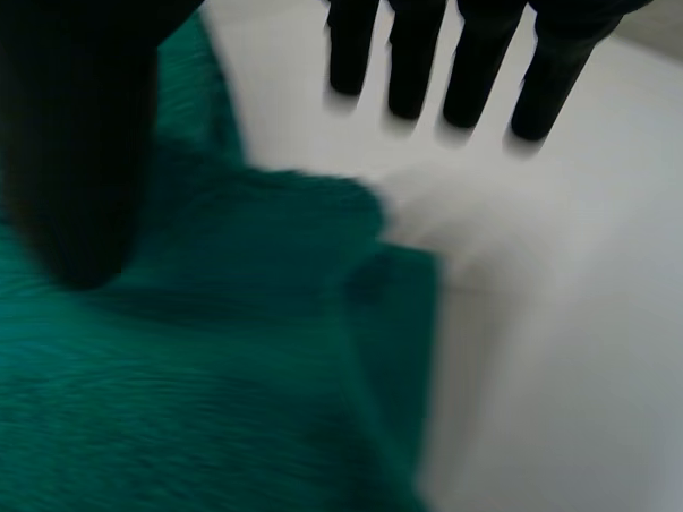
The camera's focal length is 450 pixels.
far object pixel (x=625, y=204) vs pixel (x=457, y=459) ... Pixel (x=625, y=204)
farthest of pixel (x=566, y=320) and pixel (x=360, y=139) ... Pixel (x=360, y=139)
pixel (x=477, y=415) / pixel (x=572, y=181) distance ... 18.5 cm
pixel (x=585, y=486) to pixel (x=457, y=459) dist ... 4.6 cm
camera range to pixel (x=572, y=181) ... 28.5 cm
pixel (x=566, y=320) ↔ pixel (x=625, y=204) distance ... 11.9 cm
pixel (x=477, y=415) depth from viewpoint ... 16.8 cm
